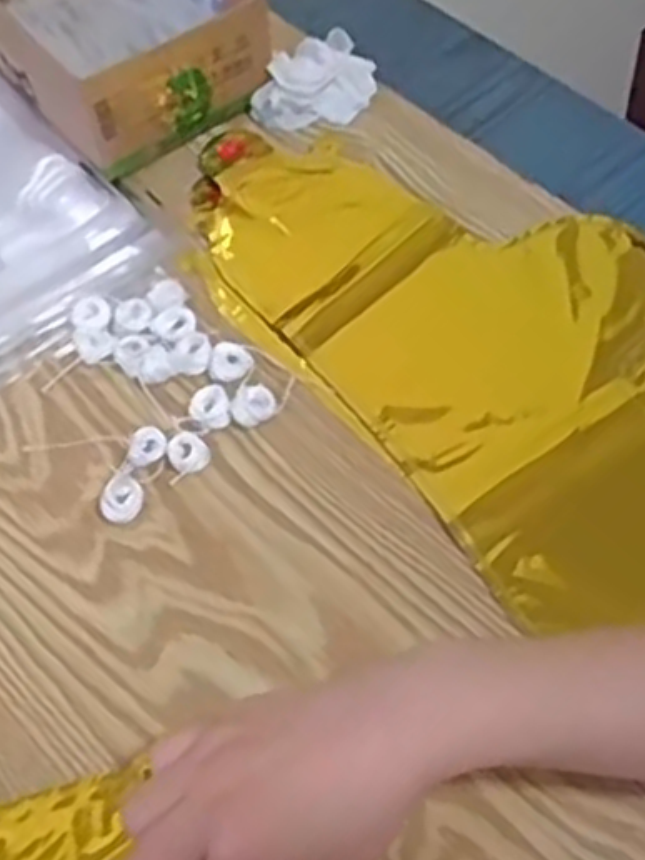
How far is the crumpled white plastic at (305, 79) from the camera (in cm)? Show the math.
Edge pixels: (255, 91), (376, 91)
Actual size: about 7.2 cm
Size in pixels = 376 - 255 = 121 px
Focal length: about 1110 px
Depth = focal length * actual size / size in pixels = 1110 * 7.2 / 121 = 66.0 cm
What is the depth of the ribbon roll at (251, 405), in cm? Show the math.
Edge pixels: (230, 405), (278, 405)
Actual size: about 2.4 cm
Size in pixels = 278 - 230 = 48 px
Depth = focal length * actual size / size in pixels = 1110 * 2.4 / 48 = 55.5 cm
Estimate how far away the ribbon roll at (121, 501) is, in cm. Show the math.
Edge pixels: (121, 472), (121, 524)
Actual size: about 2.4 cm
Size in pixels = 524 - 472 = 52 px
Depth = focal length * actual size / size in pixels = 1110 * 2.4 / 52 = 51.2 cm
